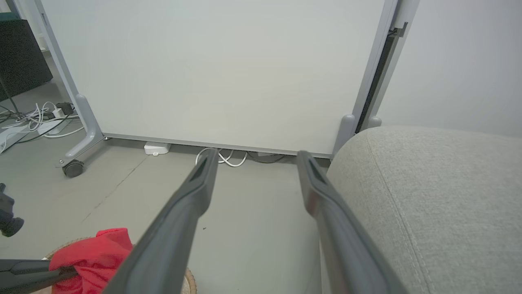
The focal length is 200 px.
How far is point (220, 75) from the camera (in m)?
0.609
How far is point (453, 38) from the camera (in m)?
0.470
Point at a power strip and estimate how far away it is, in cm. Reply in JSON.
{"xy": [47, 125], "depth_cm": 96.3}
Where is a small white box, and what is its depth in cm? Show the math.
Pixel: (155, 148)
Endpoints: (144, 148), (168, 150)
Size in pixels = √((168 − 144)² + (150 − 148)²) = 24 px
Physical size ≈ 10.0 cm
Depth = focal length × physical size / size in pixels = 200 × 10.0 / 24 = 83.3 cm
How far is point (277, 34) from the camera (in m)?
0.526
